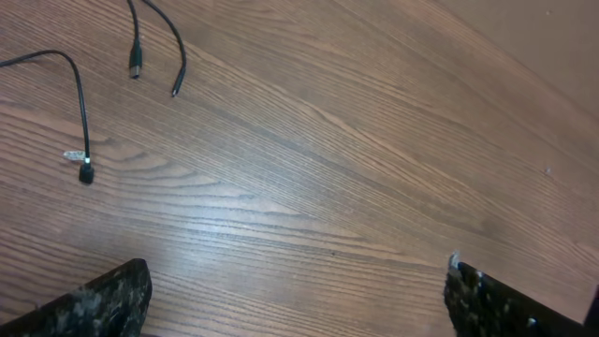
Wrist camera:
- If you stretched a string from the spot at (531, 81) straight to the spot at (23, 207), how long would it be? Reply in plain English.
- Measured point to point, the spot at (531, 81) and the spot at (23, 207) are 97.4 cm apart.
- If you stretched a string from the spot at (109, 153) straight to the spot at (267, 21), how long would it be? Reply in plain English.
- Measured point to point, the spot at (109, 153) and the spot at (267, 21) are 29.2 cm apart.
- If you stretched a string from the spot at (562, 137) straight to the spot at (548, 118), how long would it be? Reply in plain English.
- Measured point to point, the spot at (562, 137) and the spot at (548, 118) are 6.0 cm apart.
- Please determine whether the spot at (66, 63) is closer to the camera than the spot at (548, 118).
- yes
